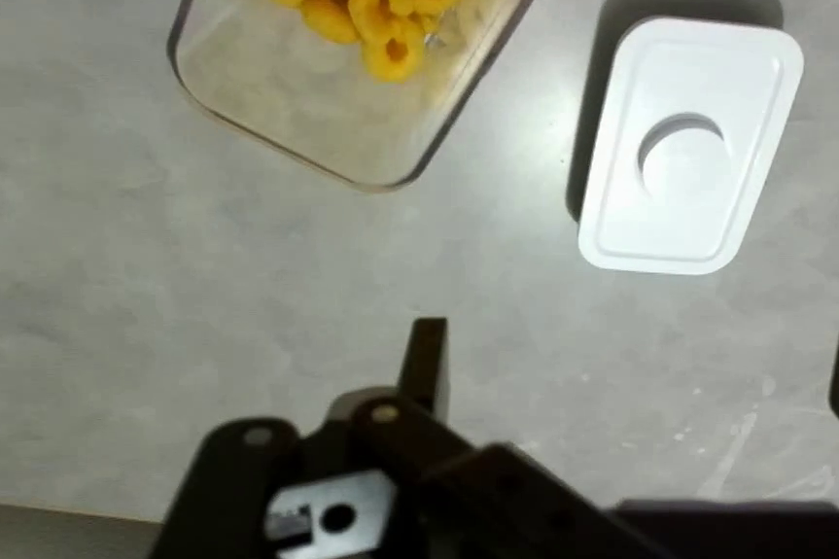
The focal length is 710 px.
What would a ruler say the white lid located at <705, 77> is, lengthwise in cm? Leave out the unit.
16.2
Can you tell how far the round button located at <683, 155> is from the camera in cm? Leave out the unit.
41.4
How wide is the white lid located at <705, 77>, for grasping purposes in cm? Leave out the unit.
10.6
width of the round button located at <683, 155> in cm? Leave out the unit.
5.0
